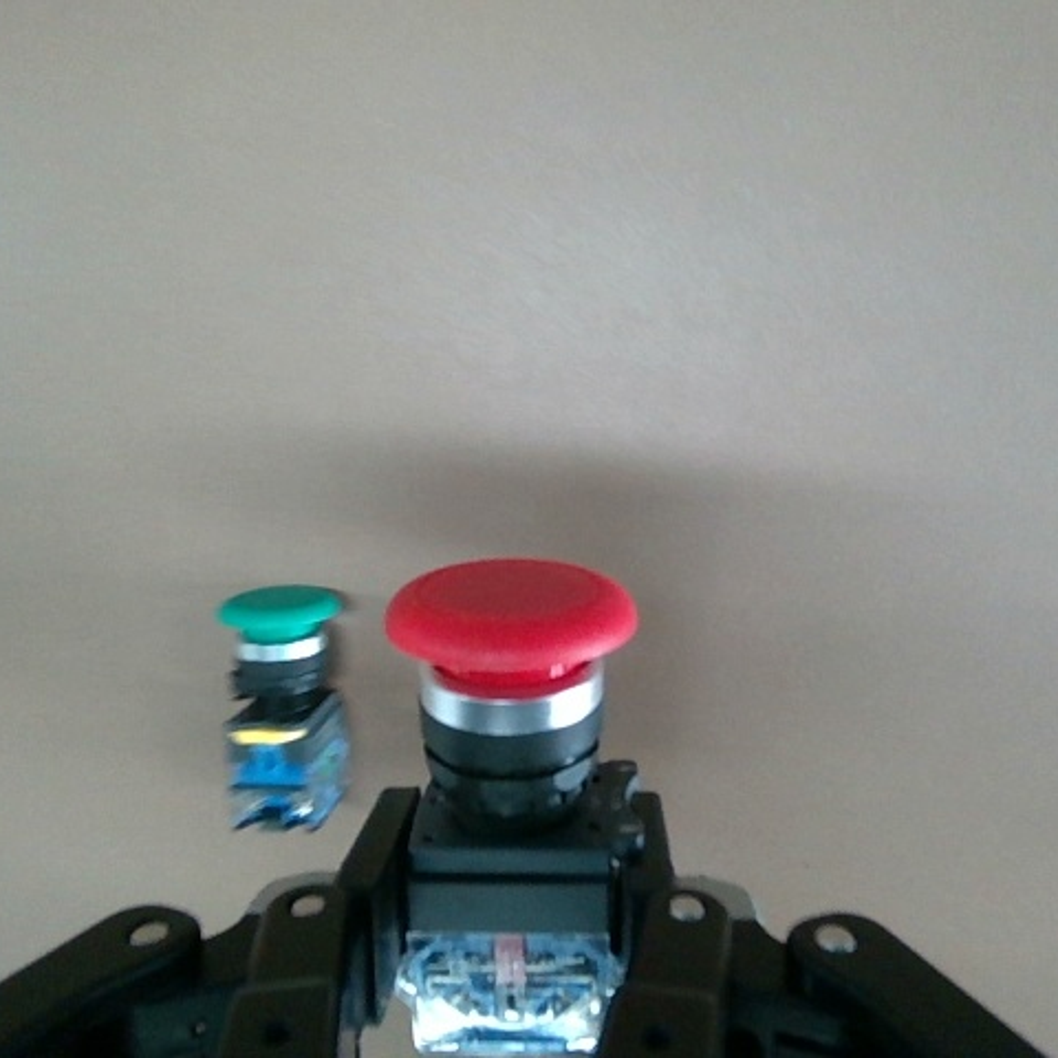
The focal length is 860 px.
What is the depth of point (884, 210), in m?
0.277
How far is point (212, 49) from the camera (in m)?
0.274
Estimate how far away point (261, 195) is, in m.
0.282
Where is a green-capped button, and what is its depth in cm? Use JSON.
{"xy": [283, 611], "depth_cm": 27.6}
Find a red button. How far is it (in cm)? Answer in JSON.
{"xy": [503, 627], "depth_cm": 12.6}
